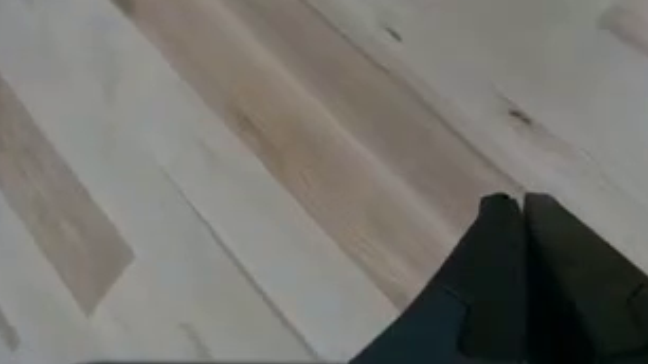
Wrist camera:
How far is pixel <350, 87> from where the picture was taken?
A. 20.2 centimeters
B. 12.1 centimeters
C. 33.9 centimeters
C

What's the distance from my viewpoint to pixel <64, 333>?
A. 14.5 centimeters
B. 42.0 centimeters
C. 24.7 centimeters
B

Is pixel <282, 231> less than 80 centimeters from the camera?
A. Yes
B. No
A

Which is farther from the spot the photo was taken from, pixel <104, 333> or pixel <337, 225>?
A. pixel <104, 333>
B. pixel <337, 225>
A

Where along the depth axis is pixel <293, 335>, counting from the camera?
A. 17.2 centimeters
B. 8.6 centimeters
C. 4.3 centimeters
D. 34.5 centimeters
D

